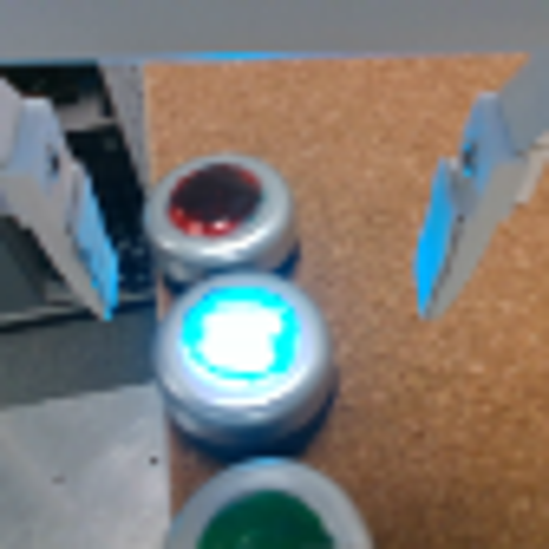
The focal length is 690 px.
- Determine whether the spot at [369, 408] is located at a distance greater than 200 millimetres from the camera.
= yep
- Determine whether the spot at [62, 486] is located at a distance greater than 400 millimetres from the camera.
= yep
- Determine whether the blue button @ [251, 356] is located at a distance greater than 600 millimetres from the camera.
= nope
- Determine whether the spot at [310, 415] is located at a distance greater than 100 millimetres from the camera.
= yep
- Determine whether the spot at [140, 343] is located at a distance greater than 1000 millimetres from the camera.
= yep
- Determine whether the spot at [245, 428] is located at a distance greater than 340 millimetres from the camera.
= nope
